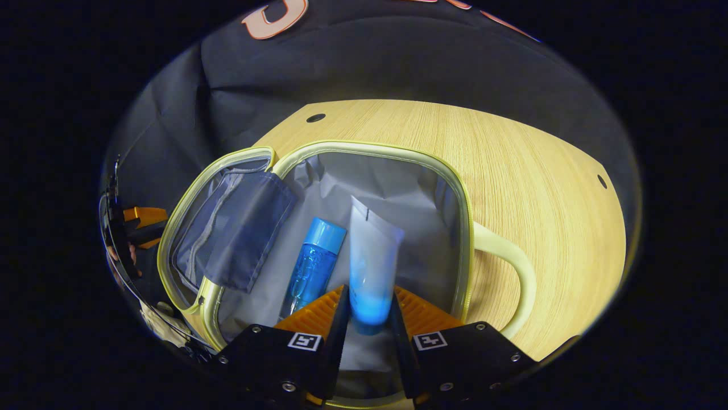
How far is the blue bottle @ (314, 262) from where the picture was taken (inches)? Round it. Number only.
6
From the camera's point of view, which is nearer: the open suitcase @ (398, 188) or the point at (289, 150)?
open suitcase @ (398, 188)
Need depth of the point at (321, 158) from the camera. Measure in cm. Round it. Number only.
22
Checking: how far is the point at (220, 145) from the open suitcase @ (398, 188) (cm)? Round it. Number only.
84
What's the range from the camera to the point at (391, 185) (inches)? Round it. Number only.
8
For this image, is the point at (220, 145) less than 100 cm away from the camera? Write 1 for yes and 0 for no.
1
